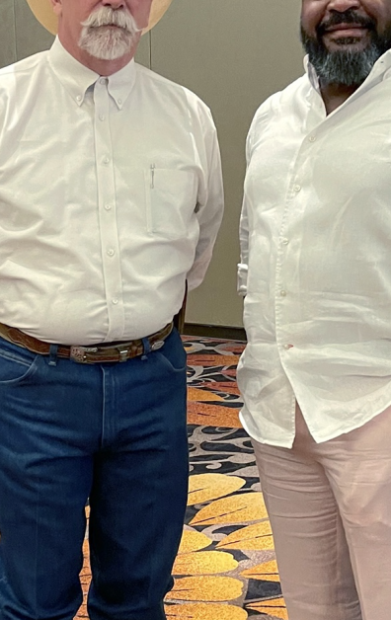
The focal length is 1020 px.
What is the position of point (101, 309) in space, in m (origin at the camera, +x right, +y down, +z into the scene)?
(-0.17, 0.00, 1.79)

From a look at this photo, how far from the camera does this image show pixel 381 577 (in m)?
1.73

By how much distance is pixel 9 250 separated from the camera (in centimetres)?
184

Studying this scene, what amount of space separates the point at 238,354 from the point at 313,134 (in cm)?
417

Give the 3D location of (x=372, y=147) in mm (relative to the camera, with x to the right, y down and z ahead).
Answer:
(299, -273, 1715)

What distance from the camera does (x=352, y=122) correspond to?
1.76 meters

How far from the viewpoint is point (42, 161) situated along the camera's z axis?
1826 mm

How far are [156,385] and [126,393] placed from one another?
0.07 meters

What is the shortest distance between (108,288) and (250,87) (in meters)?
4.68

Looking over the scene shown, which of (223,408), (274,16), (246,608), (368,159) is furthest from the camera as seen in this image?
(274,16)

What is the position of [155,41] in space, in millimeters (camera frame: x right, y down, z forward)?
(-252, -1699, 6522)

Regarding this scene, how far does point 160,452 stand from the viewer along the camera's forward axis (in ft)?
6.20

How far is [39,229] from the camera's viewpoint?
5.94ft

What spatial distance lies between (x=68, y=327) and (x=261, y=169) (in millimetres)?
464

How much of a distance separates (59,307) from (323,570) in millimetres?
706

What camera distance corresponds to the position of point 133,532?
190 centimetres

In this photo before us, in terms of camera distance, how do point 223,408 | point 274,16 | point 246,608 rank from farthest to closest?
1. point 274,16
2. point 223,408
3. point 246,608

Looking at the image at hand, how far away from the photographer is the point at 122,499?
189 centimetres

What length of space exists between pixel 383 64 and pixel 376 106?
72mm

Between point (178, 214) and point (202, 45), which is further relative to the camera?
point (202, 45)

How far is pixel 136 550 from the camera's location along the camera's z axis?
6.25ft

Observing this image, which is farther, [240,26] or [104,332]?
[240,26]

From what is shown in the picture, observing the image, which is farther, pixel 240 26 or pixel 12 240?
pixel 240 26
